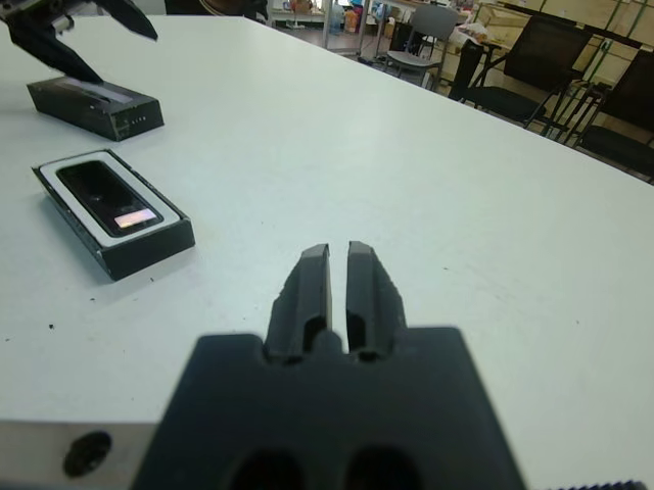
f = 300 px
What depth does the camera see point (273,104) at? Somewhere near 40.7 cm.
does point (97,344) exceed 9.7 cm in distance from the camera
Return a boolean. True
Under 44 cm from the camera, point (591,240)? Return a boolean. True
